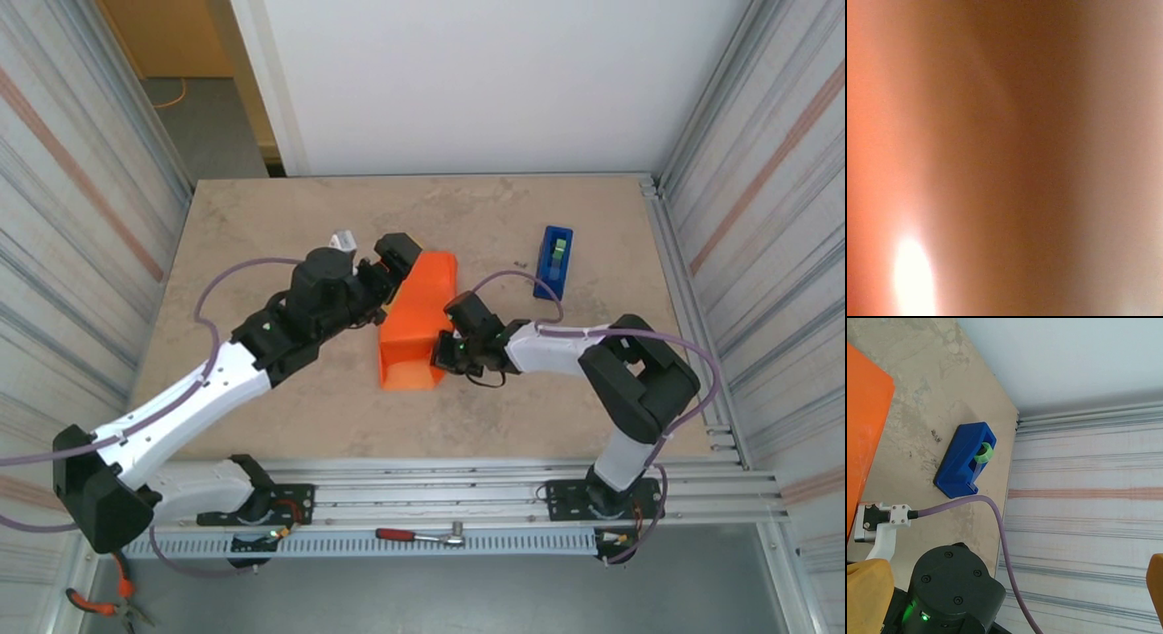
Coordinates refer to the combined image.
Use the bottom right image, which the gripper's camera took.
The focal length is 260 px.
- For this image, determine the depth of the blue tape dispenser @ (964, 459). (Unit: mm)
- About 483 mm.
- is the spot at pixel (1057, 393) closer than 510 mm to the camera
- No.
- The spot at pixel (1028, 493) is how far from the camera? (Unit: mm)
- About 818 mm.
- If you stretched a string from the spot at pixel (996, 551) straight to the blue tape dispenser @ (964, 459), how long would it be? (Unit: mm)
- About 315 mm.
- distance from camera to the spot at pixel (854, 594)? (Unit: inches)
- About 3.0 in.
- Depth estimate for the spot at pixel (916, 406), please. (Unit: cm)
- About 44.8 cm.
